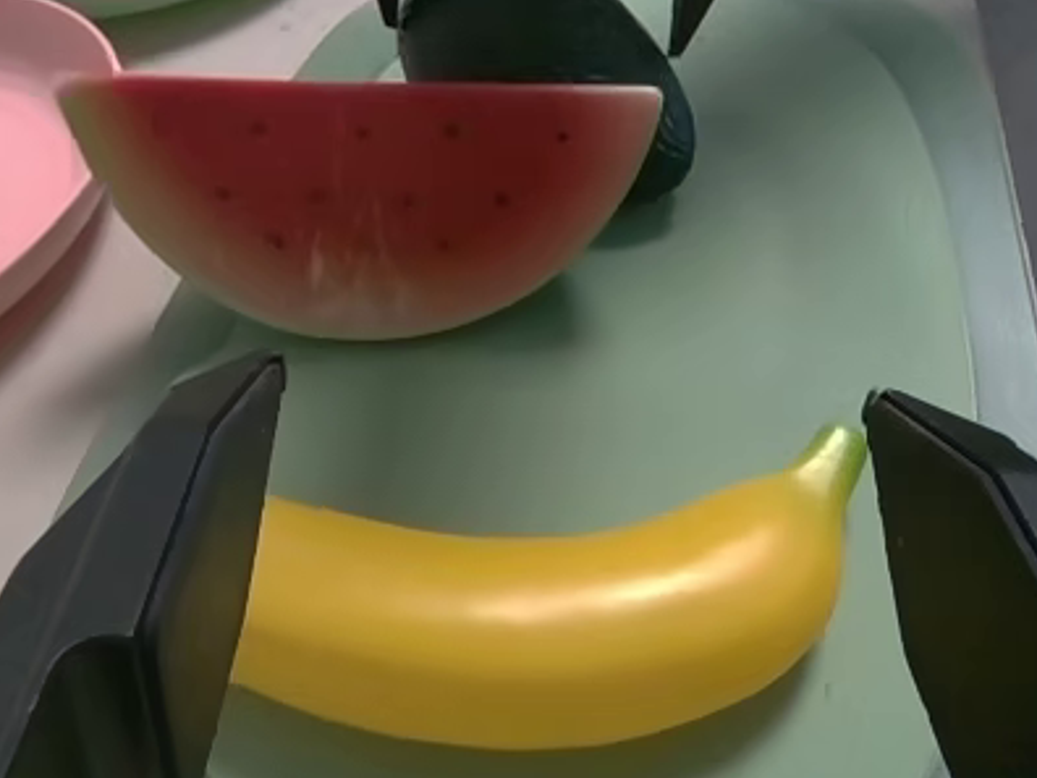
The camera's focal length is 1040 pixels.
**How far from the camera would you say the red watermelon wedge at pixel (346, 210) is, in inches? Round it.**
~8 in

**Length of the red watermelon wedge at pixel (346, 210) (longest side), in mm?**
~106 mm

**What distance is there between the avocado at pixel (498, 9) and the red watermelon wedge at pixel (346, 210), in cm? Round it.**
~8 cm

